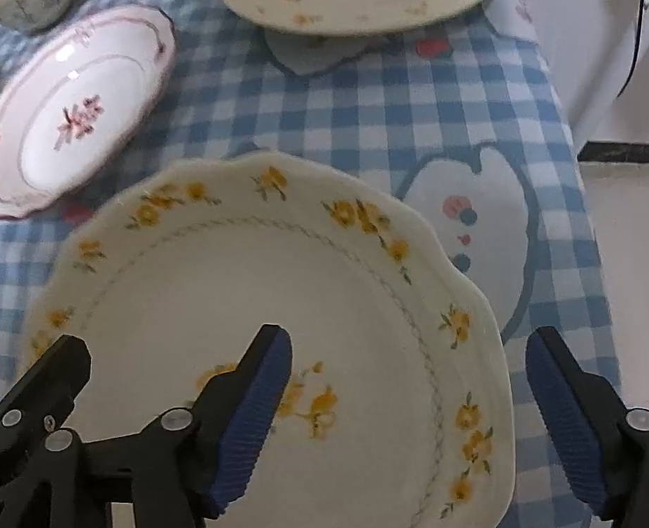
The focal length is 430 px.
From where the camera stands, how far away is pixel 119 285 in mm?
189

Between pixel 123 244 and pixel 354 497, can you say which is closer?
pixel 354 497

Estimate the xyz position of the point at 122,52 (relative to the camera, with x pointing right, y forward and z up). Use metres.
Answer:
(-0.155, 0.264, 0.146)

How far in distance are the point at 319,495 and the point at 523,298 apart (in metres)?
0.120

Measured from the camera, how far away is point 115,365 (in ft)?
0.597

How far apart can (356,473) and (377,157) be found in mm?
148

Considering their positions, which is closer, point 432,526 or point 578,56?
point 432,526

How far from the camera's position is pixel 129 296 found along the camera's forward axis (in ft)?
0.620

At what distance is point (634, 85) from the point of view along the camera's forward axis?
0.676m

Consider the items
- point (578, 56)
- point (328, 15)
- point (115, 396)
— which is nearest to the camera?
point (115, 396)

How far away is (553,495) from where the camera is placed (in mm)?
143

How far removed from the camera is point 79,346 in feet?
0.414

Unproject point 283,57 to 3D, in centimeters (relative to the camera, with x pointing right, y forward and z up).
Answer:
(-3.0, 24.9, 12.8)

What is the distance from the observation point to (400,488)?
0.483 ft

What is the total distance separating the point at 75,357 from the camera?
12.3cm

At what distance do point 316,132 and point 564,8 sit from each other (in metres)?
0.605

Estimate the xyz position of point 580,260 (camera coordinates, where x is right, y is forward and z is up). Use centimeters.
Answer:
(11.7, 17.5, 0.0)

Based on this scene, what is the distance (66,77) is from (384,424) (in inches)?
12.74

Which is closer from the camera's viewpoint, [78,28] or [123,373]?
[123,373]

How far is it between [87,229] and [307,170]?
10.9 centimetres

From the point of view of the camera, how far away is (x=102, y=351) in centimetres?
18.3

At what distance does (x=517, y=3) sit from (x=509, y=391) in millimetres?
260

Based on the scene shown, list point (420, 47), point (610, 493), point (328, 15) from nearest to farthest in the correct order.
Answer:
point (610, 493)
point (328, 15)
point (420, 47)
